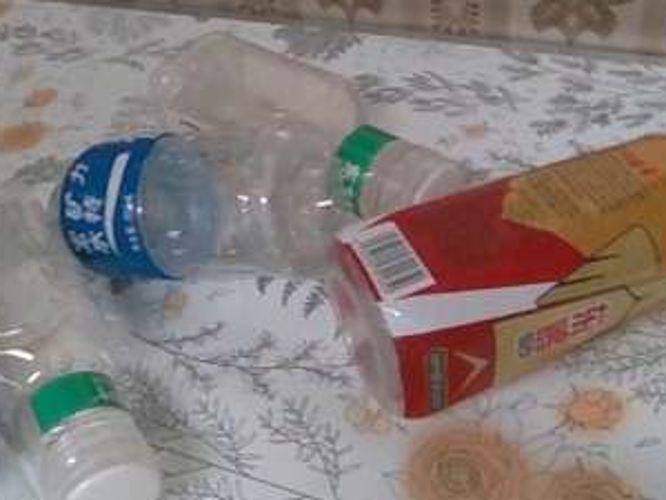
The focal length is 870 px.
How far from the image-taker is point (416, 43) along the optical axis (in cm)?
52.3

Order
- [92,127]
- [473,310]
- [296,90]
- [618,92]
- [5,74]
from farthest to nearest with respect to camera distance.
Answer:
[5,74] → [92,127] → [618,92] → [296,90] → [473,310]

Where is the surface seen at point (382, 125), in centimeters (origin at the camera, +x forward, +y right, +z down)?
(47.1, 2.6, -6.7)

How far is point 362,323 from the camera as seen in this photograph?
31.1cm

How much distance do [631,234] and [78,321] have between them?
0.687 ft

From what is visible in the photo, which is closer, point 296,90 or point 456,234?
point 456,234

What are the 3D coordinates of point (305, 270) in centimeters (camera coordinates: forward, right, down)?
(37.5, -1.3, 0.8)

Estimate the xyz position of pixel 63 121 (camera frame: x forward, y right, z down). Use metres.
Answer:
(0.512, -0.164, -0.078)

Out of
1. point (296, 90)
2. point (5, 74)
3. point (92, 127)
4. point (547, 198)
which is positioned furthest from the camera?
point (5, 74)

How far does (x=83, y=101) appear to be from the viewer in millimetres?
523

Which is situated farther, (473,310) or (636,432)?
(636,432)

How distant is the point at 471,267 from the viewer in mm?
306

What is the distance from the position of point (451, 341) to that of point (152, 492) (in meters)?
0.119

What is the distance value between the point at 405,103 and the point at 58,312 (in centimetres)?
23.2

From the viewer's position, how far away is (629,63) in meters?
0.483

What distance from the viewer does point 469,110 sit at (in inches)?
18.58

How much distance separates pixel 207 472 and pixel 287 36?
0.306 metres

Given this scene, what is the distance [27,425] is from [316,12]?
375 mm

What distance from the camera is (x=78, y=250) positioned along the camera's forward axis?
387 mm

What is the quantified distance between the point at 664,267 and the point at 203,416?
185 mm

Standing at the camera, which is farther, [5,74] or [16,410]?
[5,74]

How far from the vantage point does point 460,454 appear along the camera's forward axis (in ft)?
1.079

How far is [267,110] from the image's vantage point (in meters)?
0.407
